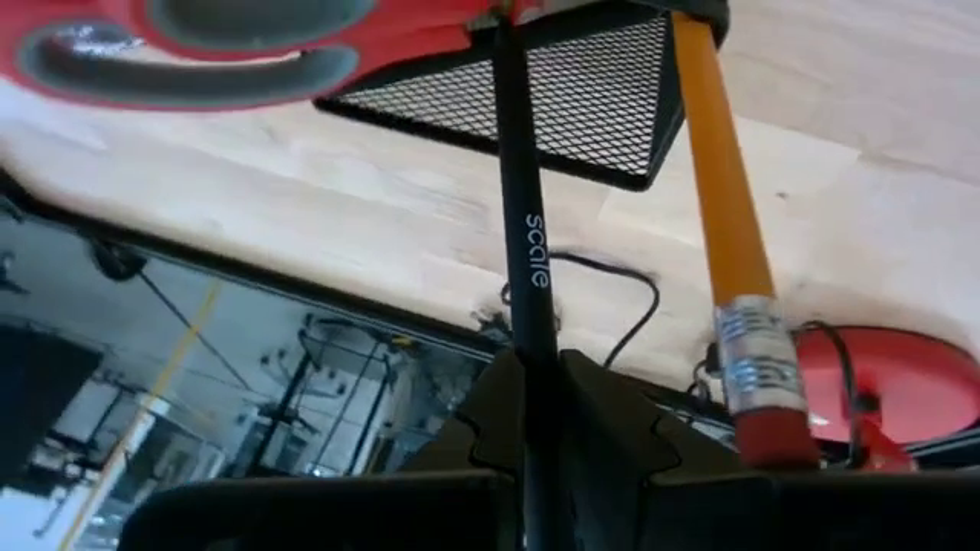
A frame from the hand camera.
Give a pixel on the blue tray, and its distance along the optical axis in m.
not in this picture
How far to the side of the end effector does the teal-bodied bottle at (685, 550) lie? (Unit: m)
not in view
